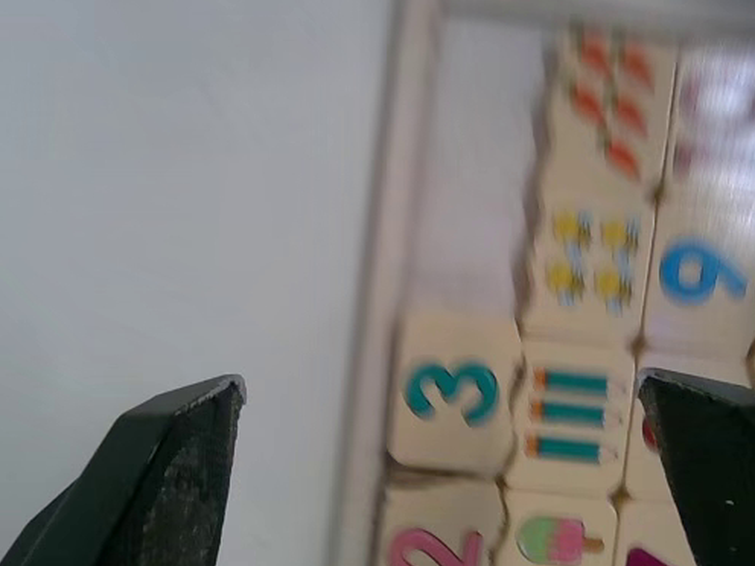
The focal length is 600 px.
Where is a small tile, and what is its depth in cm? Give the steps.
Location: (442, 524)
Opposite edges: (377, 547), (489, 560)
Size in the image = √((489 − 377)² + (560 − 547)²) = 113 px
True size ≈ 2.6 cm
Depth = focal length × true size / size in the image = 600 × 2.6 / 113 = 13.8 cm
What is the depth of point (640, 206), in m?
0.140
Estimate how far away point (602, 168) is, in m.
0.140
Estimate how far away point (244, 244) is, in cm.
14.1
